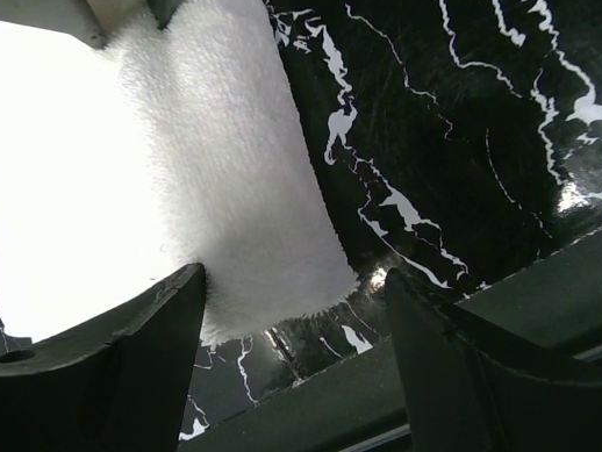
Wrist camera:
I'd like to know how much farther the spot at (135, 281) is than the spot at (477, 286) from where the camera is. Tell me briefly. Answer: Around 3.5 cm, I think.
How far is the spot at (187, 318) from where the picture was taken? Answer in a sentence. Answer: It's 13.2 cm away.
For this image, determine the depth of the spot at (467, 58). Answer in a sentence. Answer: It's about 14.9 cm away.
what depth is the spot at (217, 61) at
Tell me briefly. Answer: Approximately 15.0 cm.
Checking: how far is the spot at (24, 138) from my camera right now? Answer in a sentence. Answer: The depth is 20.7 cm.
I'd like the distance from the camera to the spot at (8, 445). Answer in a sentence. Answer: The spot at (8, 445) sits about 5.8 cm away.
